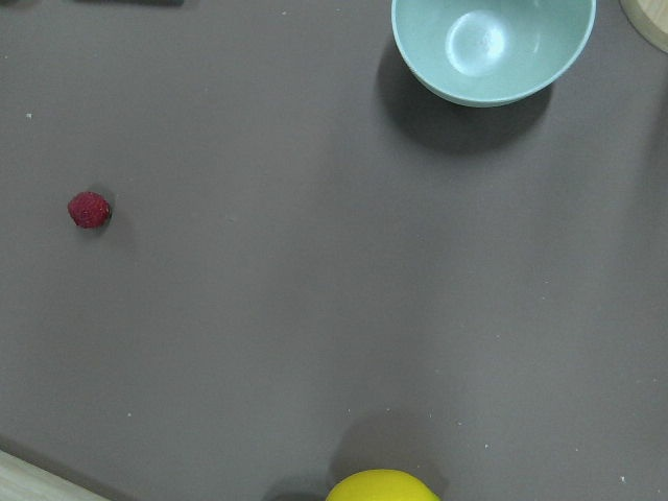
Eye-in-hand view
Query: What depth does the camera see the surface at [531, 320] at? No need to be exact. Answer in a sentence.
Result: Along the camera's viewing axis, the surface at [531, 320] is 364 millimeters out.
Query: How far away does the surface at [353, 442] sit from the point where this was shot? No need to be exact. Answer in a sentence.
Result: The depth of the surface at [353, 442] is 381 millimeters.
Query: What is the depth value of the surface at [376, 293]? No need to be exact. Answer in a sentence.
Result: The surface at [376, 293] is at a depth of 384 millimeters.
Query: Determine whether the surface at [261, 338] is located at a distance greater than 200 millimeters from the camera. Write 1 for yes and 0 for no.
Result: 1
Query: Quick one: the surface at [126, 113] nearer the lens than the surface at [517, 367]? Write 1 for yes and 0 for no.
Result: 0
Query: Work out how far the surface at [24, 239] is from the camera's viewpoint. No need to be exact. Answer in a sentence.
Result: The camera is separated from the surface at [24, 239] by 441 millimeters.
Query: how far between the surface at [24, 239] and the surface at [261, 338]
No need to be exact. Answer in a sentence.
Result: The vector from the surface at [24, 239] to the surface at [261, 338] has a length of 243 millimeters.
